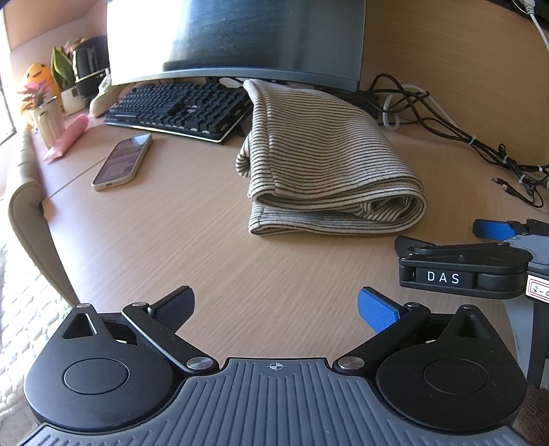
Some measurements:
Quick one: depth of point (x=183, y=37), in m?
0.355 m from the camera.

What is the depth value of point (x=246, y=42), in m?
The camera is 0.307 m from point (x=246, y=42).

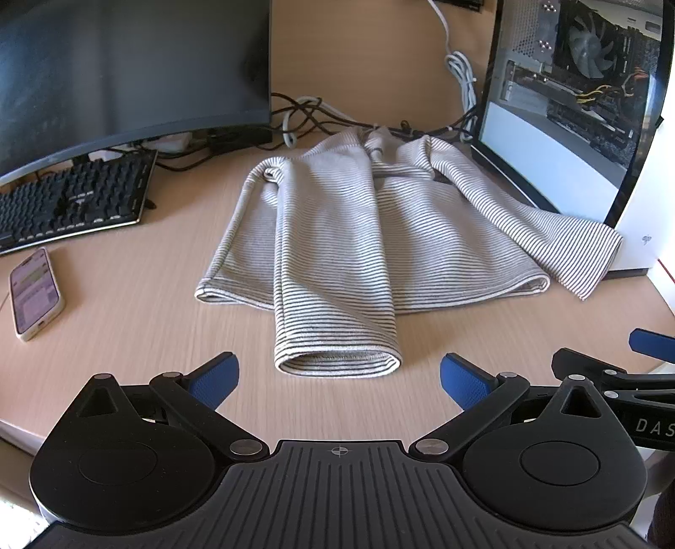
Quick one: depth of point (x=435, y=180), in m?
0.393 m from the camera.

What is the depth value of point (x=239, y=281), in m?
The camera is 0.256 m from point (x=239, y=281).

